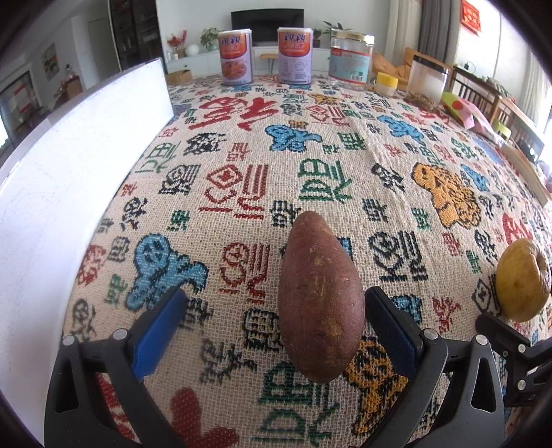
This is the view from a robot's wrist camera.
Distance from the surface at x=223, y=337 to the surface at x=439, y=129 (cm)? Somewhere around 42.2 cm.
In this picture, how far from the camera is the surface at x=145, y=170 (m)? 0.186 m, roughly.
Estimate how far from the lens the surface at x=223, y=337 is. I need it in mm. I'd say 98 mm.
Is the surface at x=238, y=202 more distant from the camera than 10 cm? Yes.
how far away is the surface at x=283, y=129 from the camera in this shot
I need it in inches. Its depth is about 8.7 in.
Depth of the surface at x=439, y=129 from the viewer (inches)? Roughly 10.1 in.
